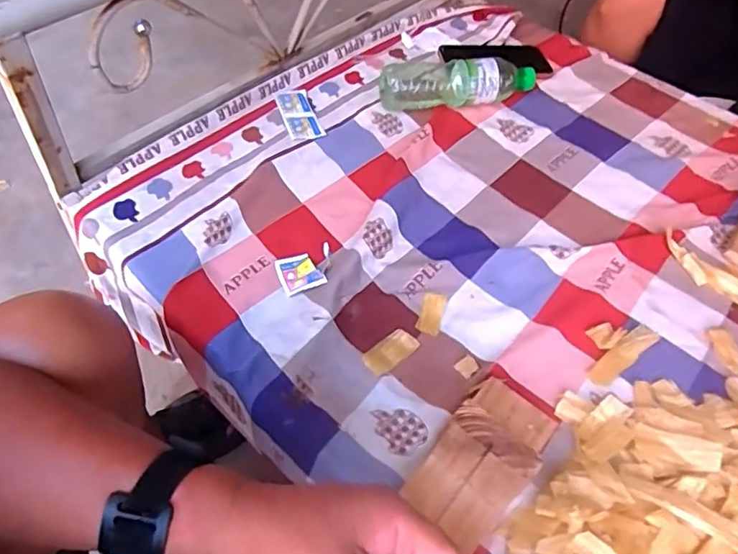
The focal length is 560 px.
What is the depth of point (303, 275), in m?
0.61
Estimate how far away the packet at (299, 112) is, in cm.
78.0
